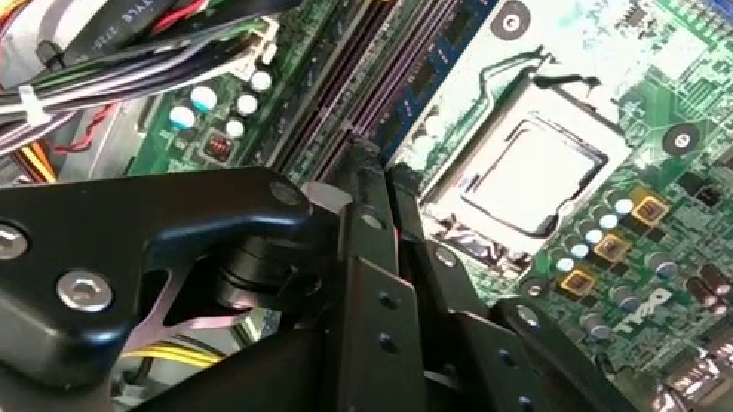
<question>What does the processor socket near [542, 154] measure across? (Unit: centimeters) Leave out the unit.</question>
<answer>5.5</answer>
